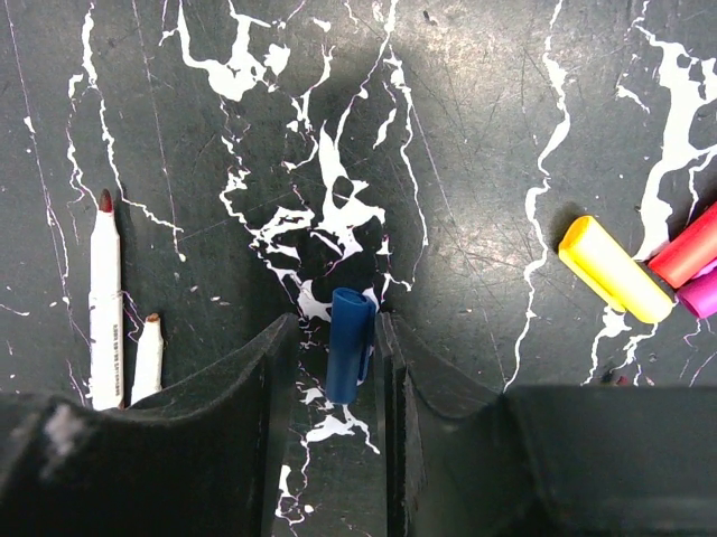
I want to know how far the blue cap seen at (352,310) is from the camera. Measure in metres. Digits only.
0.141

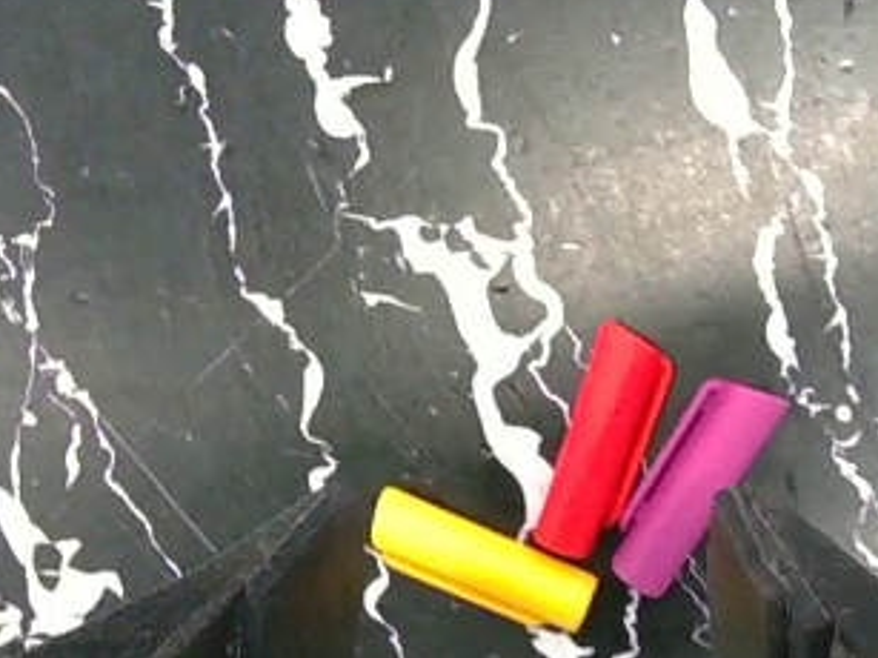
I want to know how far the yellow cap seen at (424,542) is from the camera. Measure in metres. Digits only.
0.201

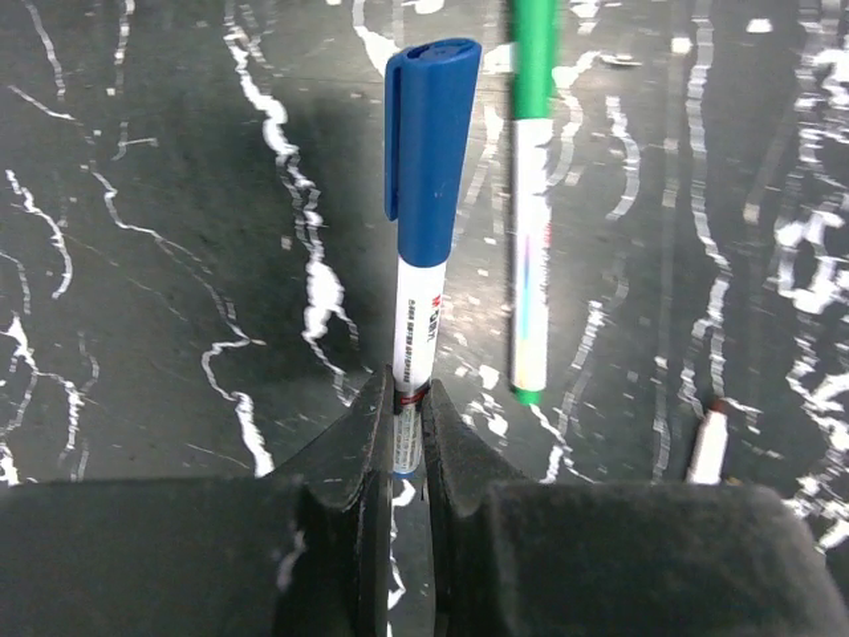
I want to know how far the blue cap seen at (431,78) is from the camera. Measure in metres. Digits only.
0.077

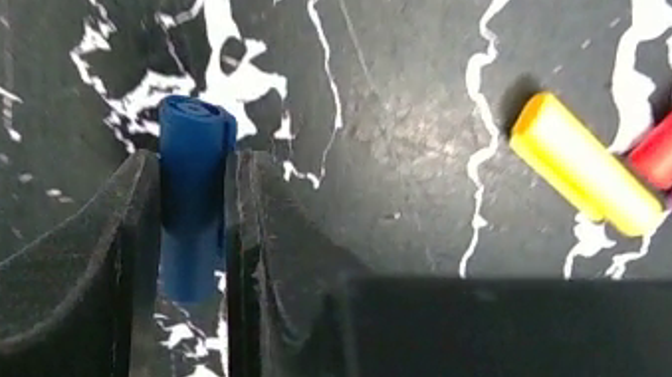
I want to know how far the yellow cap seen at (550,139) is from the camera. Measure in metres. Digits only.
0.179

